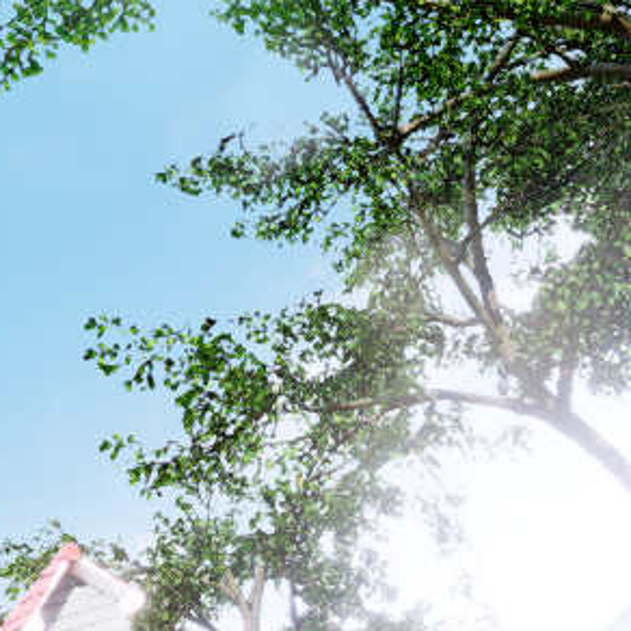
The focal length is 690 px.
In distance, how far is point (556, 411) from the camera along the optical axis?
17.4 meters

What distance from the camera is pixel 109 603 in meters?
13.9

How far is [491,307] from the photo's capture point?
1866 centimetres

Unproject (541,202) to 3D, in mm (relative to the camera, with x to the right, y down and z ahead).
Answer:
(5890, -3056, 17373)

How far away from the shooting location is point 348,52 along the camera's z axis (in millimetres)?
15670

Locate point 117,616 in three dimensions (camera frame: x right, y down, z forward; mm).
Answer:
(-3523, 5256, 13863)

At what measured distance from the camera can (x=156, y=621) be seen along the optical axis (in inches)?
906

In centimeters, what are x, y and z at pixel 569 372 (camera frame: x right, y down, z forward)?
(646, 128, 1758)

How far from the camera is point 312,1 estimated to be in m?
13.7

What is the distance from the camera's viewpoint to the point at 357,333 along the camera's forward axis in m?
18.0

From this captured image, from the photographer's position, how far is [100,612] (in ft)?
45.0

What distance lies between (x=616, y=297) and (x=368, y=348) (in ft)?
34.3

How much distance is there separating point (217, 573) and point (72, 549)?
975 centimetres

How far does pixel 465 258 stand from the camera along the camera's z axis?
762 inches
